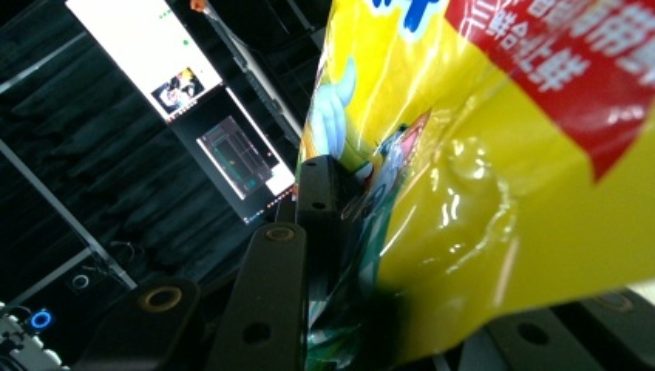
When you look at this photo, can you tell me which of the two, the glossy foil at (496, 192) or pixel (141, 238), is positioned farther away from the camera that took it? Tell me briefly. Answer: Pixel (141, 238) is farther.
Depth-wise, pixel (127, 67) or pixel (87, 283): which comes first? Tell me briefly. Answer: Pixel (127, 67), I think.
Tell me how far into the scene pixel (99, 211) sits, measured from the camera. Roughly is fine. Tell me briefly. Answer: Pixel (99, 211) sits about 2.2 metres away.
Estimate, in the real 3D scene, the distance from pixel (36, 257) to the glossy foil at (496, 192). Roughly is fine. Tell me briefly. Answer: Straight line: 2.9 metres.
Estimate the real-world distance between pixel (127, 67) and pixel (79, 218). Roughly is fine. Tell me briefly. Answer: Around 1.2 metres.
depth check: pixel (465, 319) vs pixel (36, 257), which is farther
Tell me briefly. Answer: Pixel (36, 257), by depth.
